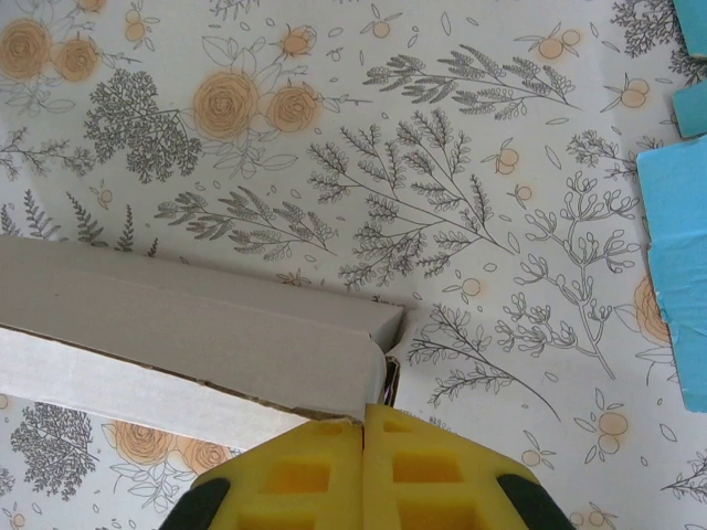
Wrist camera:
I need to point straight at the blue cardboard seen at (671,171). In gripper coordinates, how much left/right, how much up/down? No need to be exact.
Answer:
14 centimetres right, 3 centimetres up
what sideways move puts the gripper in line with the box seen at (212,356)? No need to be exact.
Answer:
3 centimetres left
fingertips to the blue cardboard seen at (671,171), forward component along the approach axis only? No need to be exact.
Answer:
About 12 centimetres
